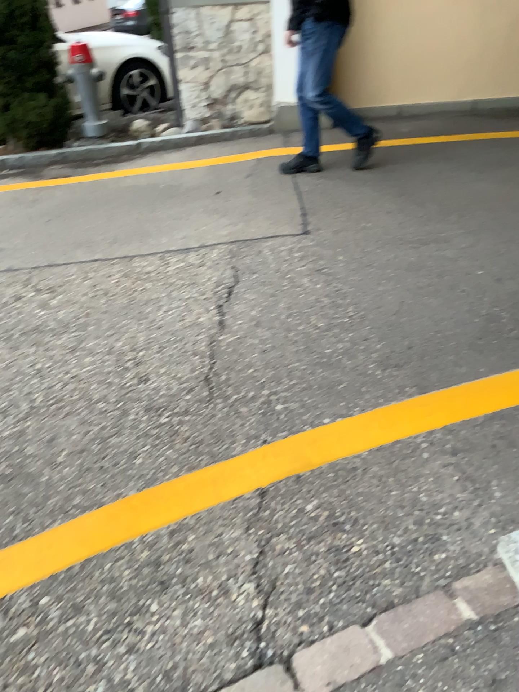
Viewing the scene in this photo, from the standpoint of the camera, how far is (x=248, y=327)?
240 centimetres

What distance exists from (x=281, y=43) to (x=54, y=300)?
3.14 m

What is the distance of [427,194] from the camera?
350cm

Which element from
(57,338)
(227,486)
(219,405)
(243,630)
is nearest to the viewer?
(243,630)

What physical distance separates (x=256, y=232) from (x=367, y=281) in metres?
0.85

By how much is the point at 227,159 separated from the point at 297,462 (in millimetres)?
3370

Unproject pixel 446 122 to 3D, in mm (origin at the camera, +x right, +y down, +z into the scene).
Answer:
(1609, -1859, 4895)

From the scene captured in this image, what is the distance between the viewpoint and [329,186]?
3.73m

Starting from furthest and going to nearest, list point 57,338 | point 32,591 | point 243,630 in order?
point 57,338
point 32,591
point 243,630

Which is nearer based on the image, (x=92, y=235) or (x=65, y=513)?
(x=65, y=513)

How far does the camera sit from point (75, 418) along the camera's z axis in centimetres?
205

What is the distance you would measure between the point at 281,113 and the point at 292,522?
4.12 meters

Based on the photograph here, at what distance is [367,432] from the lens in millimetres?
1818

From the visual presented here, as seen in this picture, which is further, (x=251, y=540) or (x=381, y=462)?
(x=381, y=462)

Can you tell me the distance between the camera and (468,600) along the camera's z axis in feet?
4.33

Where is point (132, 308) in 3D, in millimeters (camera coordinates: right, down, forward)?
(-587, -142, 2664)

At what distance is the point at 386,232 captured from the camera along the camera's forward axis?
3066mm

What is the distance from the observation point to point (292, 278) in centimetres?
271

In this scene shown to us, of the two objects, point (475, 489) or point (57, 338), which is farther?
point (57, 338)

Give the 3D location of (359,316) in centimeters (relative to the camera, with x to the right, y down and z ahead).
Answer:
(42, -9, 238)

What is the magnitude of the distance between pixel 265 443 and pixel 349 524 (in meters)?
0.41

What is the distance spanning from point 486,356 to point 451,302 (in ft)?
1.33

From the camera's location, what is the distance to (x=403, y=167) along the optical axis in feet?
13.0
